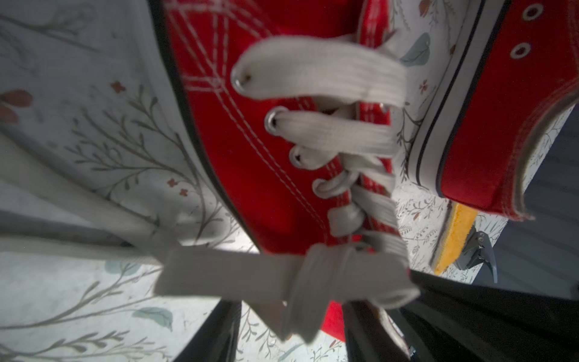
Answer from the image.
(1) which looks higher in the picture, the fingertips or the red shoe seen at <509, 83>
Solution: The red shoe seen at <509, 83>
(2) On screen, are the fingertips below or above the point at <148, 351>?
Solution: Above
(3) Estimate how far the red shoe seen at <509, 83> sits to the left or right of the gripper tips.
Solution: Right by 14 centimetres
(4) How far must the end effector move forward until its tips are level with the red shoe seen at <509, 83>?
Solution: 8 centimetres
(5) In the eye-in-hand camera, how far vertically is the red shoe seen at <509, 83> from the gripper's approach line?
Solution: Up by 8 centimetres
